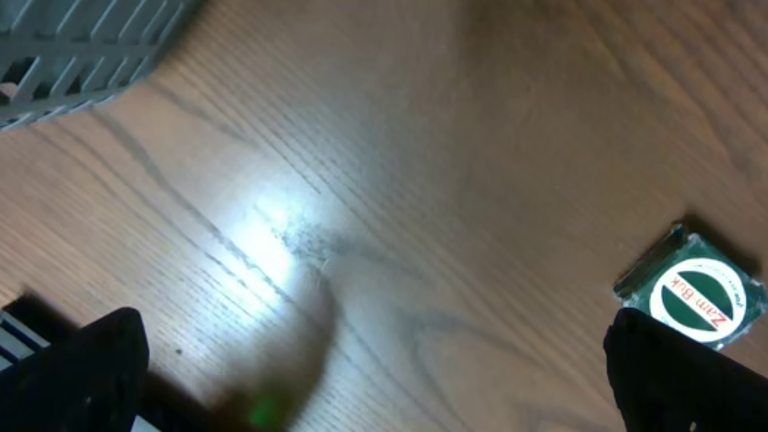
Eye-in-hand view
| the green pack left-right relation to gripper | Right |
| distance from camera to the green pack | 0.290 m |
